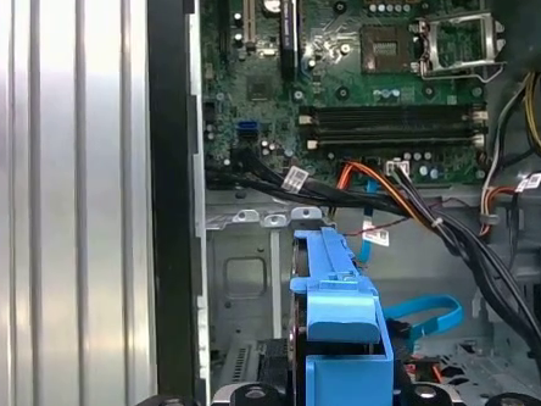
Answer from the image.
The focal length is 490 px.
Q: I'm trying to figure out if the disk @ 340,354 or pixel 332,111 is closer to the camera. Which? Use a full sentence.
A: In this photo, of the disk @ 340,354 and pixel 332,111, the one closer to the camera is the disk @ 340,354.
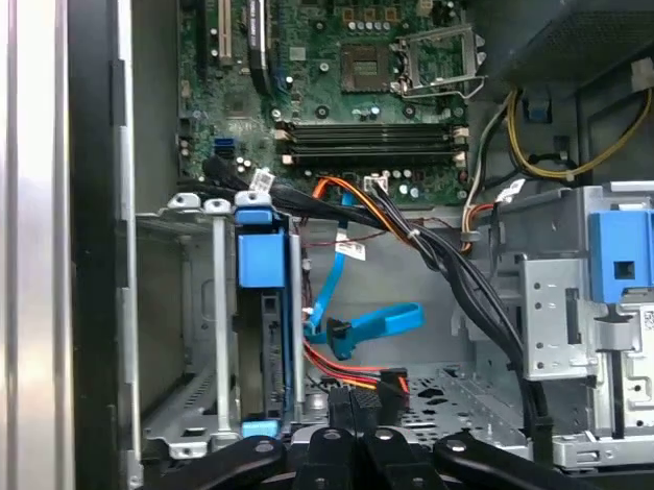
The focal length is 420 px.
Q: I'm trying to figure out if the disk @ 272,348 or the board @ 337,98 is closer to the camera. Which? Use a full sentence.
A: In this photo, of the disk @ 272,348 and the board @ 337,98, the one closer to the camera is the disk.
